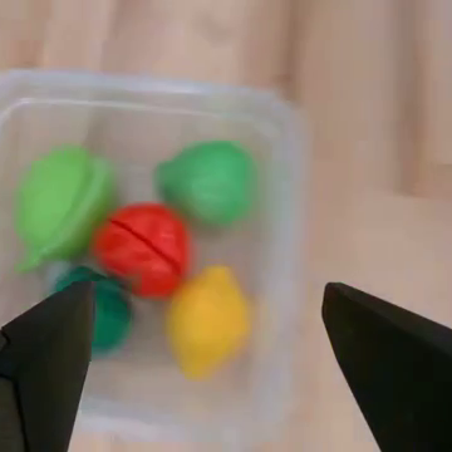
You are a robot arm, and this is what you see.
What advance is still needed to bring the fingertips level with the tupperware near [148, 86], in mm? 129
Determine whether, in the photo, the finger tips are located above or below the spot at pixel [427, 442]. above
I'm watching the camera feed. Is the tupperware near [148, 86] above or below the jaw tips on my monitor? above
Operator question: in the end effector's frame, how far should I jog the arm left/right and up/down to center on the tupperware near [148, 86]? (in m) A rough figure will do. 0.02 left, 0.05 up
